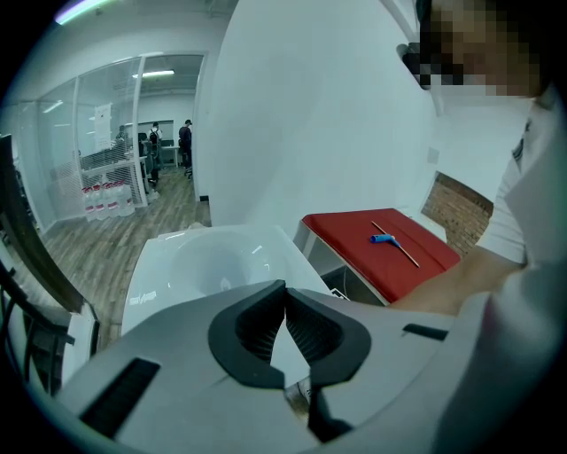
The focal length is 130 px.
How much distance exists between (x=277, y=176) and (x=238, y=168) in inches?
5.31

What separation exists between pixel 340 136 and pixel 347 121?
0.245 feet

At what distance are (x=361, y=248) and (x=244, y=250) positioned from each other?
441 mm

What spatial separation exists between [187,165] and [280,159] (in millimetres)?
3850

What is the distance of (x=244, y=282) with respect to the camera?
170 millimetres

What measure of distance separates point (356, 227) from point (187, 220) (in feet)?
6.21

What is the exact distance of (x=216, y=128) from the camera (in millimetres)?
282

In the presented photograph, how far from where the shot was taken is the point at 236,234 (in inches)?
9.30

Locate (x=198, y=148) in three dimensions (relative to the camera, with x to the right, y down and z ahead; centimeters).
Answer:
(-124.1, -111.1, 160.0)

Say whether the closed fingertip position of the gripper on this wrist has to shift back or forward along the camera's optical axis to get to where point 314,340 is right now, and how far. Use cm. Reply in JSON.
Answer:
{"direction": "back", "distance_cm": 4.6}

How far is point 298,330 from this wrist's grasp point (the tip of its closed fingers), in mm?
37

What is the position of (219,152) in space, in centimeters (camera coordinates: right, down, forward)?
(-17.5, -19.9, 31.9)

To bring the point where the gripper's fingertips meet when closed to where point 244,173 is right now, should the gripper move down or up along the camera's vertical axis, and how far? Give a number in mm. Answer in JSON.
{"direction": "up", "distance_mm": 211}

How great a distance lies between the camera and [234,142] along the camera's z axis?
32.3 centimetres

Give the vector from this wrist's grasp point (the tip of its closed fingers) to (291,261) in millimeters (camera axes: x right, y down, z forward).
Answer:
(8, 13, 128)

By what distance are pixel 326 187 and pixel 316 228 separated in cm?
19.1

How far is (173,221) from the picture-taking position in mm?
1484

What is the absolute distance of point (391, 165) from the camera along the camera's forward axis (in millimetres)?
745

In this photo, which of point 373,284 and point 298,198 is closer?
point 373,284

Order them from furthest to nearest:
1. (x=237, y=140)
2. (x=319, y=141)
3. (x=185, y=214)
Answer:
(x=185, y=214), (x=319, y=141), (x=237, y=140)

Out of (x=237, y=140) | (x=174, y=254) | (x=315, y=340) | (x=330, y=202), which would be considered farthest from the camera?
(x=330, y=202)

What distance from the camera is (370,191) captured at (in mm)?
771

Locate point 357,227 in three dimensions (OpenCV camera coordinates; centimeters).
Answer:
(36.2, 1.3, 60.4)

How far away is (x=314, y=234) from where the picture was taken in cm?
61.7

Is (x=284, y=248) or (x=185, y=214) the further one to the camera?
(x=185, y=214)

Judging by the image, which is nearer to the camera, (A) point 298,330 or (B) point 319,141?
(A) point 298,330

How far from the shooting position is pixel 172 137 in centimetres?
321.9
